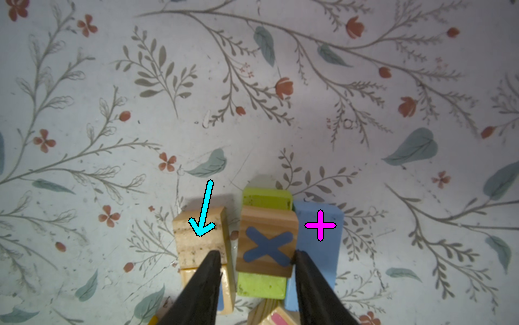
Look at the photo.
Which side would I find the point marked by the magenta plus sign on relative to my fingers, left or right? right
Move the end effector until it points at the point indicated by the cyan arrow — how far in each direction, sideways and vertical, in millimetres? left 34; up 0
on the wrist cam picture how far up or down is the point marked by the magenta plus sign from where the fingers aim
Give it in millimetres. up 7
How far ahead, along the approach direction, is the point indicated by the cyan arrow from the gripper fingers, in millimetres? 18
